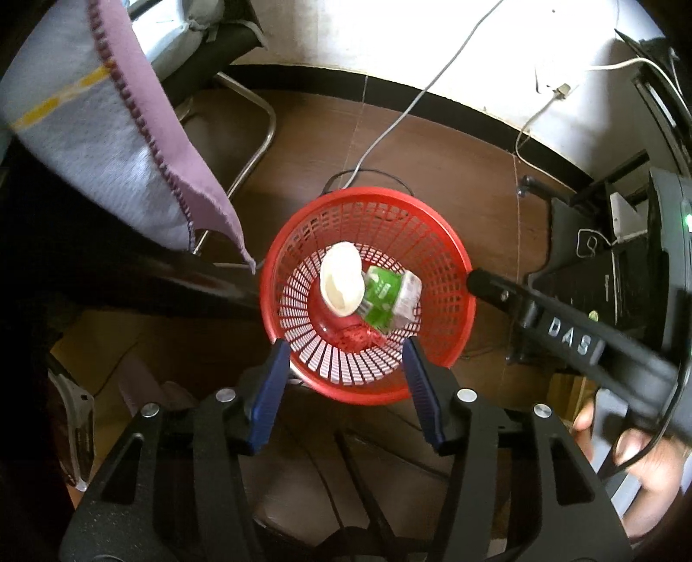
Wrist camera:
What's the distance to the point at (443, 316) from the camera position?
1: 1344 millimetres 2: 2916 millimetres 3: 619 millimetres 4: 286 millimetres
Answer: 4
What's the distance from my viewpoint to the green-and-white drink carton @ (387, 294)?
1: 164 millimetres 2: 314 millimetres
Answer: 2
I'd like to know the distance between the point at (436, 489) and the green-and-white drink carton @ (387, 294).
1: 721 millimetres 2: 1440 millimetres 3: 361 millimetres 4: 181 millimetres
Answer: 1
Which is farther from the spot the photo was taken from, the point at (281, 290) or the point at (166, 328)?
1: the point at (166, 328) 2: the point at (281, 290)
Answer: 1
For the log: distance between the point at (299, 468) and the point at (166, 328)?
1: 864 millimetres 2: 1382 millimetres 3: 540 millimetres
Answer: 3
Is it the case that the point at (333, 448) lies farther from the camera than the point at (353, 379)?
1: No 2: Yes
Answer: 2
